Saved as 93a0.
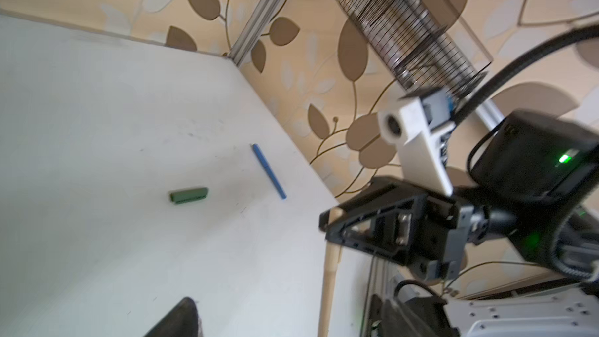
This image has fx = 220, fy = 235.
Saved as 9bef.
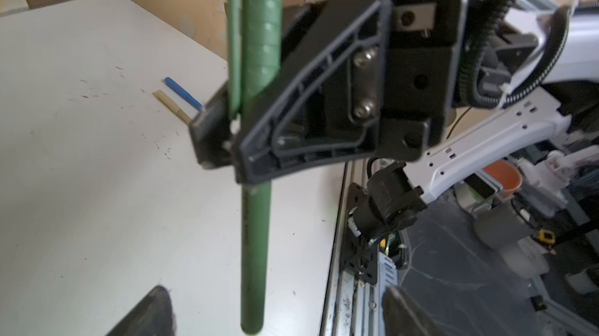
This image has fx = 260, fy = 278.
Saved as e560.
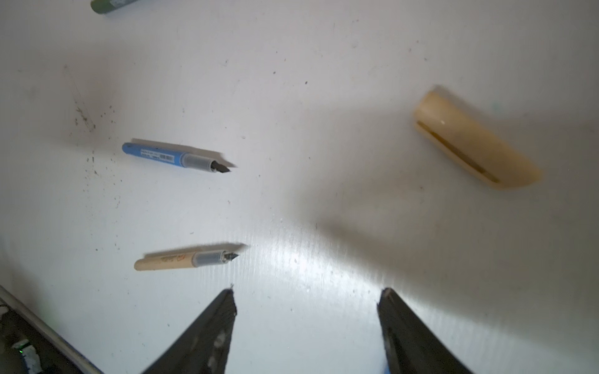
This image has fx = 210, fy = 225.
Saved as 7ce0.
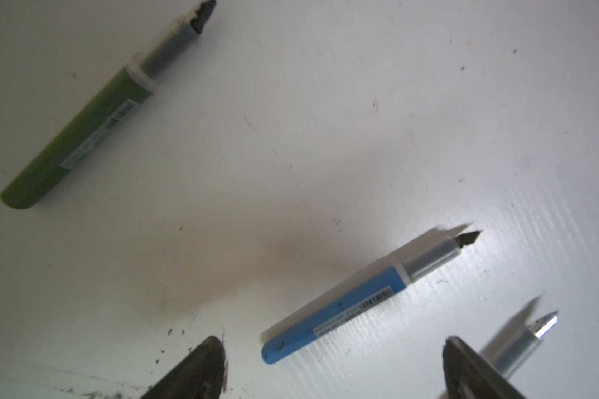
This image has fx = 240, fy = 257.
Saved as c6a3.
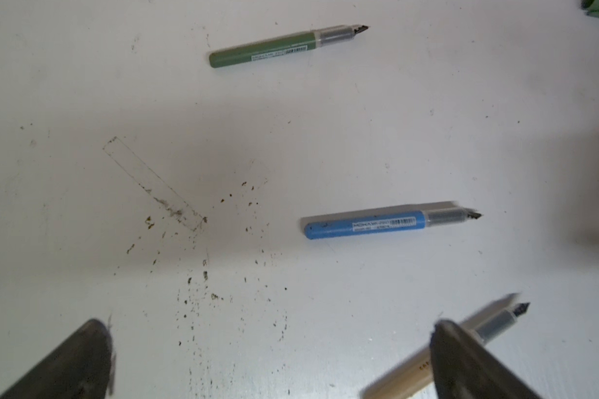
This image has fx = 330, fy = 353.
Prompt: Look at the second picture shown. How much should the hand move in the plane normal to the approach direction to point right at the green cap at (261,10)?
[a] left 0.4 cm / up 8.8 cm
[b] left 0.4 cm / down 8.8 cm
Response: [a]

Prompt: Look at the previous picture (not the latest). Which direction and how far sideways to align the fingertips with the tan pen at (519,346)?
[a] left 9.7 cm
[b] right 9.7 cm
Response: [b]

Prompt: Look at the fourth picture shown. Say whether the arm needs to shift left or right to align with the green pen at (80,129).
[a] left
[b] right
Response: [a]

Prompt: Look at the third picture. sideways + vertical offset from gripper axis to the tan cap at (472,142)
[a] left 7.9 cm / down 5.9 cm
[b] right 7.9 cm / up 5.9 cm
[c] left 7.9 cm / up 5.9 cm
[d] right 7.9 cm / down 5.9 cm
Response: [b]

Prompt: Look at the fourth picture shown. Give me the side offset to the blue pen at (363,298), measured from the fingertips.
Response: right 1.5 cm

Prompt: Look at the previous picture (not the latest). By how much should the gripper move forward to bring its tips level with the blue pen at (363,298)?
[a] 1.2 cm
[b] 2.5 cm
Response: [b]

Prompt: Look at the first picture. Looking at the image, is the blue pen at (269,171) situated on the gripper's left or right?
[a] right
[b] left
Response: [b]

